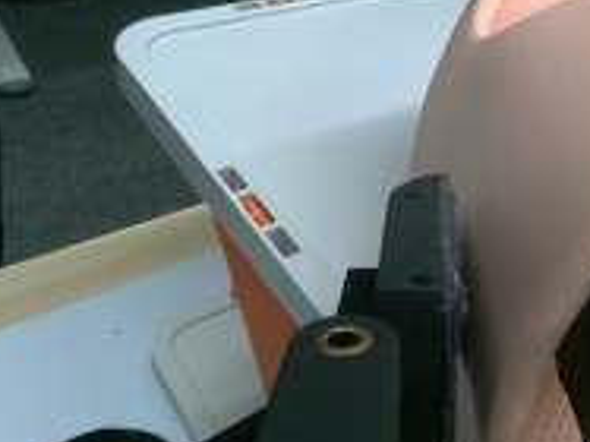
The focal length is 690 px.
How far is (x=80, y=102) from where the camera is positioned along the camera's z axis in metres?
1.633

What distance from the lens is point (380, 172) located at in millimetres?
195

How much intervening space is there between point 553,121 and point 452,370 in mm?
34

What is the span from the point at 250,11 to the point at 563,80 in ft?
0.620

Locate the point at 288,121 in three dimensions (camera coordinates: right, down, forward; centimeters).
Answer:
(-0.1, -3.0, 21.0)

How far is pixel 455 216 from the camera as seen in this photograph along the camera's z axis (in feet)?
0.314

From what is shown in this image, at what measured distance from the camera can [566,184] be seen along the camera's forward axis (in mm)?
76

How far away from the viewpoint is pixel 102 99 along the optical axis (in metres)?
1.648

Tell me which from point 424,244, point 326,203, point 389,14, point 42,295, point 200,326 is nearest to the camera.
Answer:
point 424,244

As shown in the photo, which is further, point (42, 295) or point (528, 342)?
point (42, 295)

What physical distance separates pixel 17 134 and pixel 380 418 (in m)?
1.599

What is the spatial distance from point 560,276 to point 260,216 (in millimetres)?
112

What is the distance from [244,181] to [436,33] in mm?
116

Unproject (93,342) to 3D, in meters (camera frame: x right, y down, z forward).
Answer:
(-0.093, 0.058, 0.359)

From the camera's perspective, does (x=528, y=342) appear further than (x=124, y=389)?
No

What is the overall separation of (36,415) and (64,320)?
51mm

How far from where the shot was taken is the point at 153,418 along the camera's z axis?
33.1 centimetres

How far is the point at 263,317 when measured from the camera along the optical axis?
0.194 meters

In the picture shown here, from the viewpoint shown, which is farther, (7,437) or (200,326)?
(200,326)

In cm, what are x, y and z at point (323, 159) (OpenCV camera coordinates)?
(0.9, -1.8, 19.7)

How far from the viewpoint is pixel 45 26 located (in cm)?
184.1

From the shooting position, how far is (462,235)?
94mm

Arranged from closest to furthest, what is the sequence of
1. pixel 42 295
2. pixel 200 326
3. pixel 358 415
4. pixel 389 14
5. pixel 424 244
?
pixel 358 415, pixel 424 244, pixel 389 14, pixel 200 326, pixel 42 295
